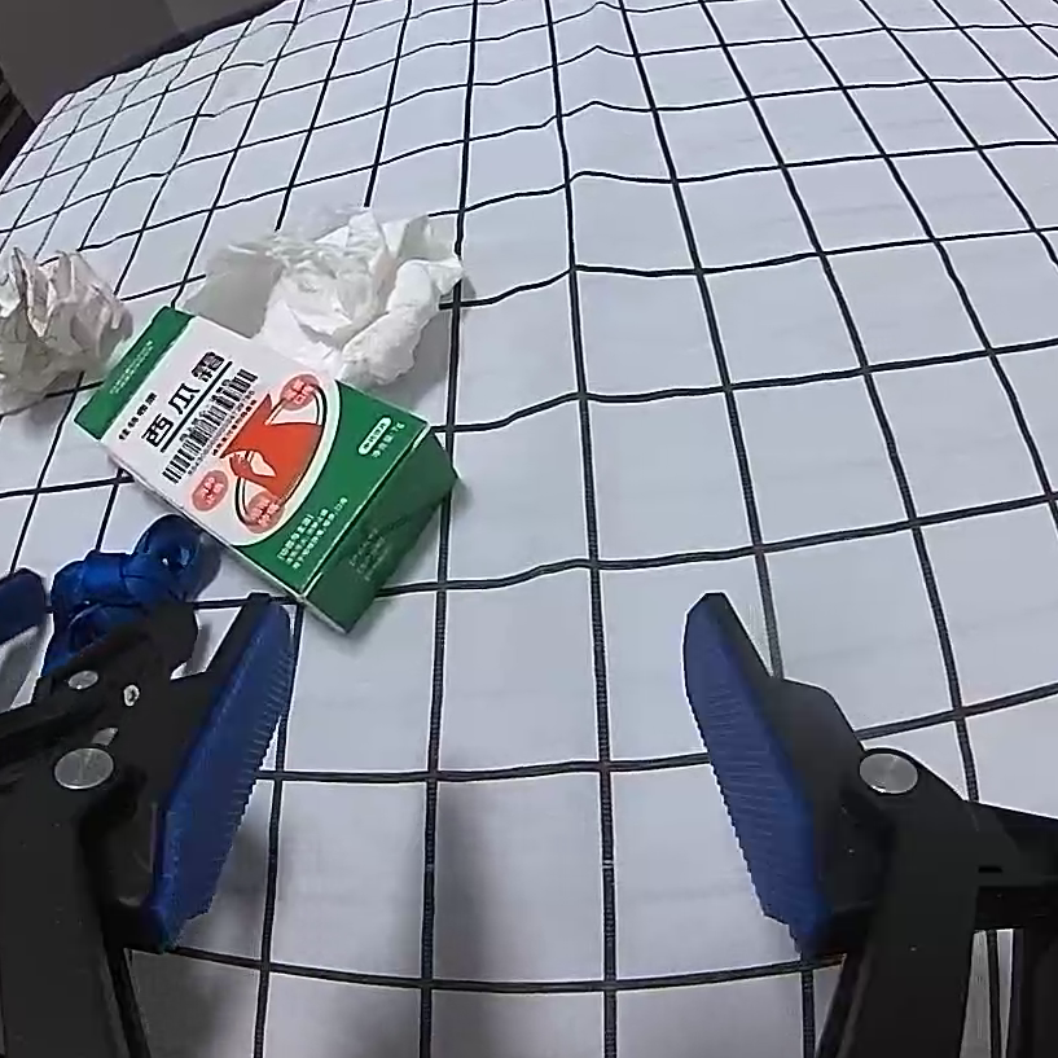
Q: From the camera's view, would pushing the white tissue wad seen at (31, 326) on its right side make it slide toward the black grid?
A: No.
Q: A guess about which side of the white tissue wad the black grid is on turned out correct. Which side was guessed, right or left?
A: Right.
